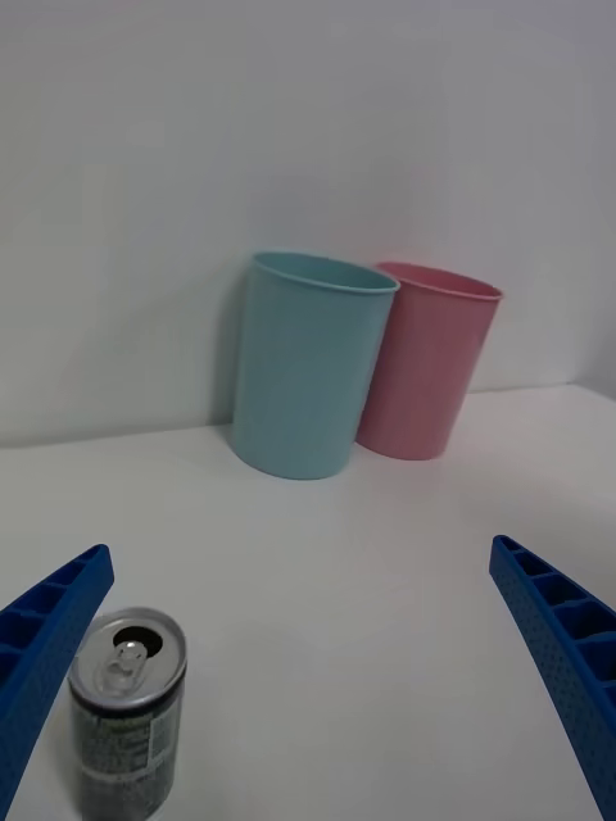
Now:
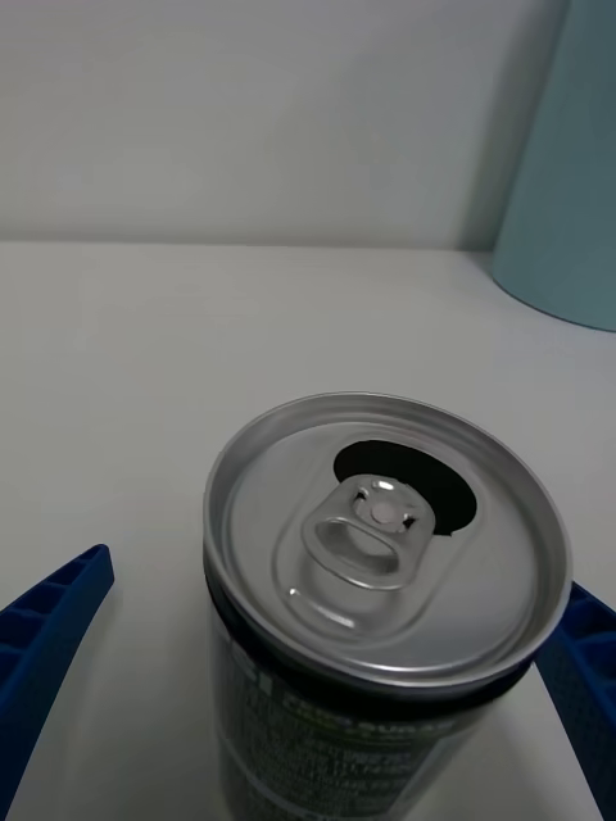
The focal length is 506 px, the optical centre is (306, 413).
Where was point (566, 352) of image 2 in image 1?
[277, 499]
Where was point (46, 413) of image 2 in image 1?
out of view
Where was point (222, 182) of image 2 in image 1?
[28, 400]
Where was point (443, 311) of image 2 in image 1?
[201, 479]
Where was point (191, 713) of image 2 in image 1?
[59, 774]
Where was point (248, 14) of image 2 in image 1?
[42, 302]
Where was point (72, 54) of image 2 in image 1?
out of view
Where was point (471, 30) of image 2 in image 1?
[197, 302]
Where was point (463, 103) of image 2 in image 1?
[199, 339]
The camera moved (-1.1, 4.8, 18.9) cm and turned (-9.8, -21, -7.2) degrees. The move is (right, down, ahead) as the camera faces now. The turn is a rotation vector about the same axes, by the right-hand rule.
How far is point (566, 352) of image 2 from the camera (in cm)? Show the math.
Match in image 1: (277, 499)
Lens distortion: small
Without the rotation = (277, 499) rotated by (9.8, 21, 7.2) degrees = (461, 420)
Parallax in x = 461 − 566 = -105 px
Pixels from centre = 461 − 306 = 155 px
Depth = (focal length × move right − pixels from centre × move ahead) / parallax = (506 × (-1.1) − 155 × 18.9) / (-105) = (-556.6 − 2929.5) / (-105) = -3486.1 / (-105) = 33.2 cm
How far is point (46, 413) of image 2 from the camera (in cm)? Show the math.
Match in image 1: out of view, so can't triangulate
Depth ≈ 23.5 cm
